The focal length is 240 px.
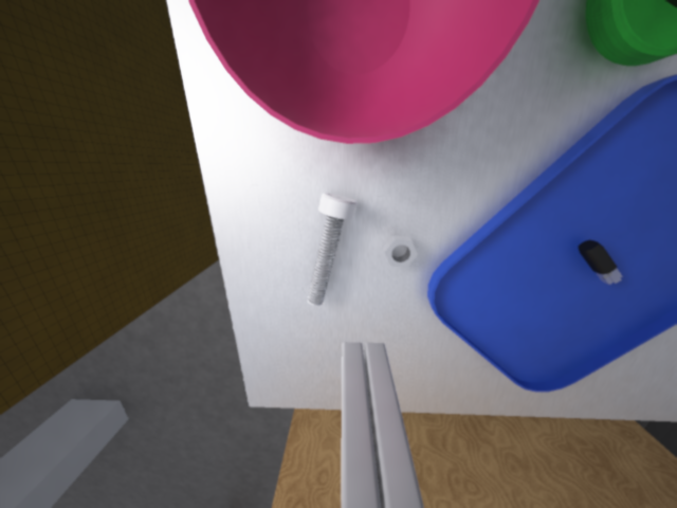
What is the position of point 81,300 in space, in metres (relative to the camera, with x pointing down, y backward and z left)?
(0.080, -0.408, 0.445)

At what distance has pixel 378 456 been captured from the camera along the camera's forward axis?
61 mm

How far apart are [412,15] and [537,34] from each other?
3.53 inches

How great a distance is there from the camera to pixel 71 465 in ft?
3.73

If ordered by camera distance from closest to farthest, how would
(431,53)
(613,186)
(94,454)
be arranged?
(431,53) → (613,186) → (94,454)

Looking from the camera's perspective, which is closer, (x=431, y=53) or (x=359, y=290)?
(x=431, y=53)

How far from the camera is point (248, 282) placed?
0.24m

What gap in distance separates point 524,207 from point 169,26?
35.42 inches

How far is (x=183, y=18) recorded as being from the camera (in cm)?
17.0

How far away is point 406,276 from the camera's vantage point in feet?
0.76

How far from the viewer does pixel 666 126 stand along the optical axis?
0.18 meters

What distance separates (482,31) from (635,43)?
0.11 meters

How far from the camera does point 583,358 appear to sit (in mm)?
253

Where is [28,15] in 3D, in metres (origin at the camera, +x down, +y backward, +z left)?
(-0.344, -0.339, 0.447)

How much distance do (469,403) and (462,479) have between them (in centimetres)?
32.9

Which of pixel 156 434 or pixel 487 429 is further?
pixel 156 434

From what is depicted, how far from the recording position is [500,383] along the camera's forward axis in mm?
274

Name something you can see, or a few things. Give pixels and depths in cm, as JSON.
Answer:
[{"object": "bolt", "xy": [329, 241], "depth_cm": 20.1}, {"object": "tray", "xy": [543, 269], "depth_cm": 22.0}, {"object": "plug", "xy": [600, 261], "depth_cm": 20.1}]
